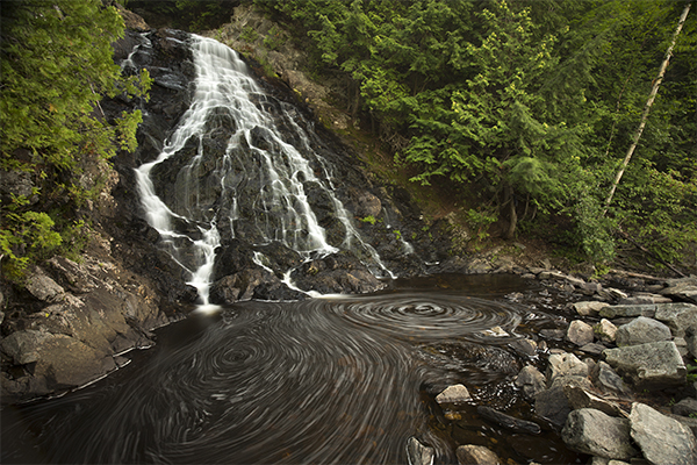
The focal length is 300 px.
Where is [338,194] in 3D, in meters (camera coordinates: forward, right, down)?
(13.26, -0.44, -1.67)

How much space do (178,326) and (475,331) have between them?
20.9 feet

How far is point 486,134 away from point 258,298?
1005cm

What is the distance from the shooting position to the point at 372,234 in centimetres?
1262

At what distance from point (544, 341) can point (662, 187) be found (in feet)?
31.3

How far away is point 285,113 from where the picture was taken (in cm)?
1571

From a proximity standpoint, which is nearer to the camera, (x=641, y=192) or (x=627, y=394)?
(x=627, y=394)

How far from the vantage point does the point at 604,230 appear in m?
11.0

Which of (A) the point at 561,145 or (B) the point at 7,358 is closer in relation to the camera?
(B) the point at 7,358

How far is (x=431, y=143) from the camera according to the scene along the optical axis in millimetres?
14391

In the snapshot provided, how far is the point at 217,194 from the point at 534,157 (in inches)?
441

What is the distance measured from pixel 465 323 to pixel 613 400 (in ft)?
10.6

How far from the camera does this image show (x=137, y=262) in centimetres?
766

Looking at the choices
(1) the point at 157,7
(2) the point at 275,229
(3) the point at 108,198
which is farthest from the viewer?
(1) the point at 157,7

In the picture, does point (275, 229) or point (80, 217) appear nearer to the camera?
point (80, 217)

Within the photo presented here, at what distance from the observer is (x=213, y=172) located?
1109 centimetres

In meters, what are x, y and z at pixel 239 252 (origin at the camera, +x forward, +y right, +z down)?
(9.03, -3.27, 0.61)

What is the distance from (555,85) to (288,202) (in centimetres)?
1095

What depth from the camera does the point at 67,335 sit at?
4.61 meters

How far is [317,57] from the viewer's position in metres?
19.7

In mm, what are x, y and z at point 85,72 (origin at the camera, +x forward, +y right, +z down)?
(4246, -3719, -2258)

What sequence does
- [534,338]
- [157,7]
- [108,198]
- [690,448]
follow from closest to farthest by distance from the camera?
[690,448]
[534,338]
[108,198]
[157,7]

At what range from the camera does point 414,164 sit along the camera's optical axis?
15.8 metres
